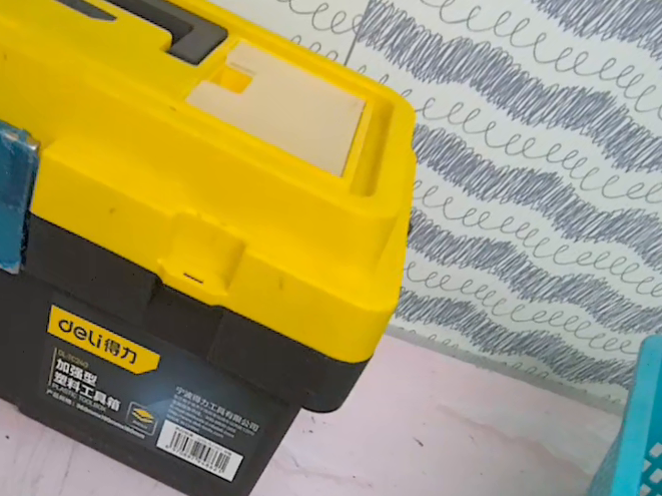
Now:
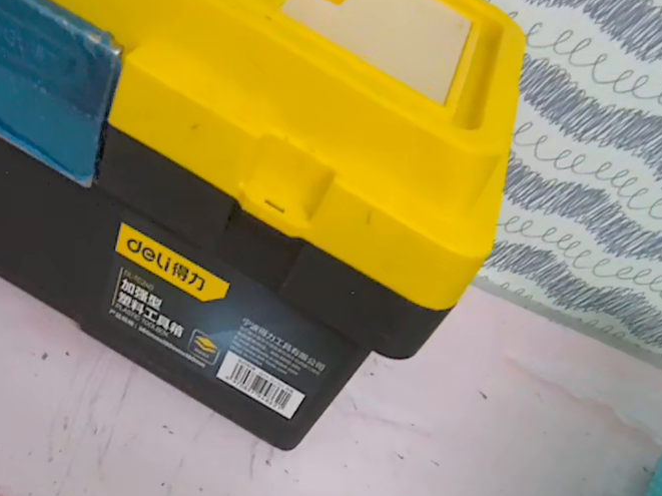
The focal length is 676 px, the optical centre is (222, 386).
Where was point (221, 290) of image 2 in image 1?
[153, 361]
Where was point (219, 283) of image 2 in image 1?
[150, 355]
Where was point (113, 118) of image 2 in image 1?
[35, 208]
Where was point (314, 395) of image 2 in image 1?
[252, 455]
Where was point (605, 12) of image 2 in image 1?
[489, 85]
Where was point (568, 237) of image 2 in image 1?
[484, 288]
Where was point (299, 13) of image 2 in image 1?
[203, 103]
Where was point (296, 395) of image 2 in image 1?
[235, 457]
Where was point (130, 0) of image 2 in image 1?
[44, 100]
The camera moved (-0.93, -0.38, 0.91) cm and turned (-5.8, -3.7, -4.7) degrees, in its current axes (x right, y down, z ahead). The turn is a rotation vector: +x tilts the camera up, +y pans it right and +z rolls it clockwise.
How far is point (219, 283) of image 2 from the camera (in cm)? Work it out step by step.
Same point in image 1: (150, 355)
Lens distortion: small, but non-square pixels can throw off triangulation
Depth by eye: about 29.4 cm
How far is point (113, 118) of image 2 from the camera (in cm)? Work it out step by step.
Same point in image 1: (35, 208)
Lens distortion: small, but non-square pixels can throw off triangulation
Depth by eye: about 24.9 cm
